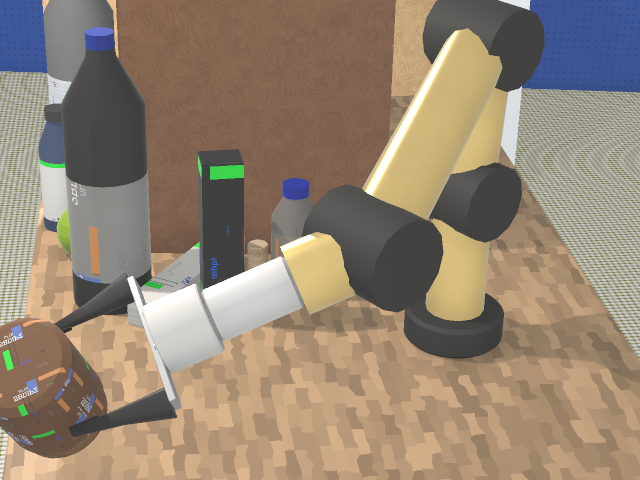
Question: The jar at column 46, row 388 or the point at column 362, row 184, which one's closer?
Answer: jar at column 46, row 388

Question: The point at column 236, row 185 or the point at column 549, row 131, which one's closer?
Answer: point at column 236, row 185

Question: Quick one: depth of the box at column 220, row 215? I need it in m. Digits only.
Answer: 1.41

